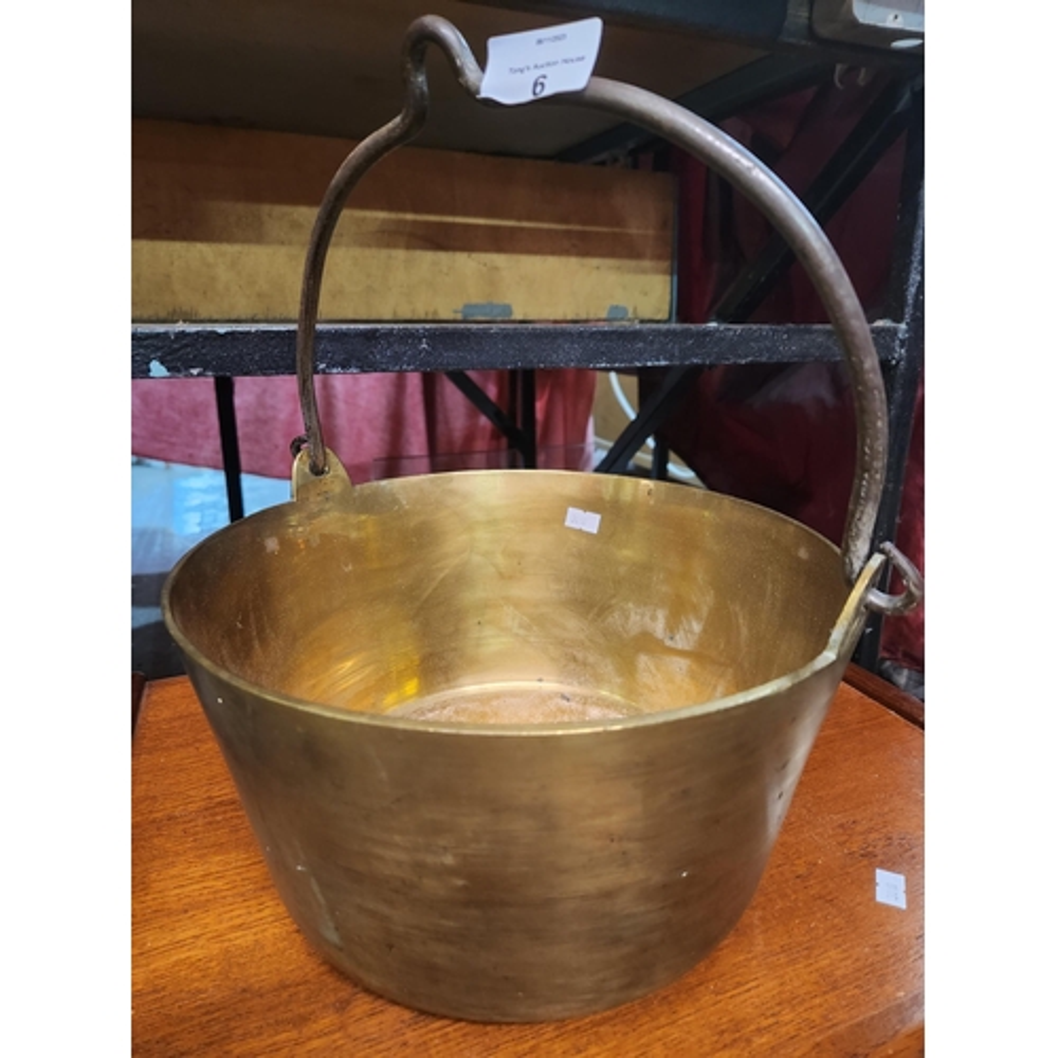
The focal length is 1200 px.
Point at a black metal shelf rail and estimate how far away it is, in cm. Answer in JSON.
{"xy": [481, 348], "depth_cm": 71.3}
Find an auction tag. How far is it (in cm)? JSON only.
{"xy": [540, 62], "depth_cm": 49.7}
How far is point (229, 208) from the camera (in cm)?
86.6
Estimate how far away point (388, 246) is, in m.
0.915
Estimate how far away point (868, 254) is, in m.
1.022
